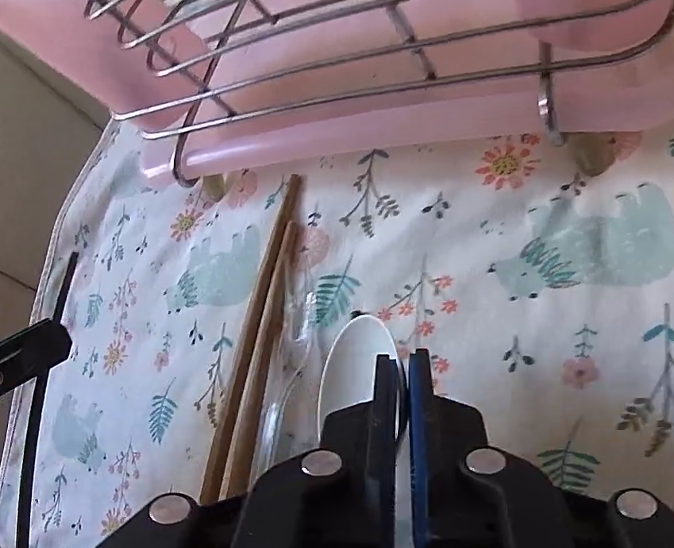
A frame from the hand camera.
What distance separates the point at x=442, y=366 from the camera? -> 16.0 cm
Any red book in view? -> no
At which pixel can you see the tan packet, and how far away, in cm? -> no tan packet visible
